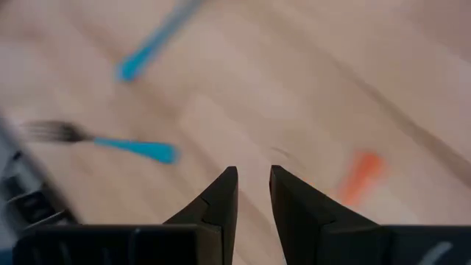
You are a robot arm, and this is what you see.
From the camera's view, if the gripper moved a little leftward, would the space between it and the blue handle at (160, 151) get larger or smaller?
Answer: smaller
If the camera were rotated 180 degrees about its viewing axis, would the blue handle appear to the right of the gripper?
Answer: yes
